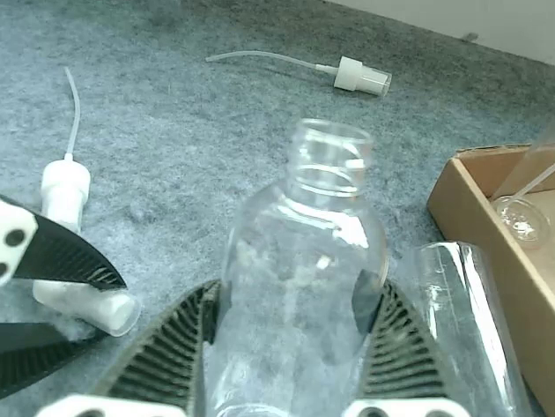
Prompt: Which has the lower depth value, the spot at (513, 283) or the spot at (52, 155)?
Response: Looks like the spot at (513, 283).

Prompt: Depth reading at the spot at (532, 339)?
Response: I'd estimate 17.4 cm.

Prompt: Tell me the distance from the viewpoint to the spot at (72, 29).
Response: 33.4 cm, roughly.

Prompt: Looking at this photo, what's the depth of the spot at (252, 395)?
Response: 12.3 cm from the camera.

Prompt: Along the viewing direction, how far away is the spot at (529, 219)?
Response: Maybe 24.5 cm.

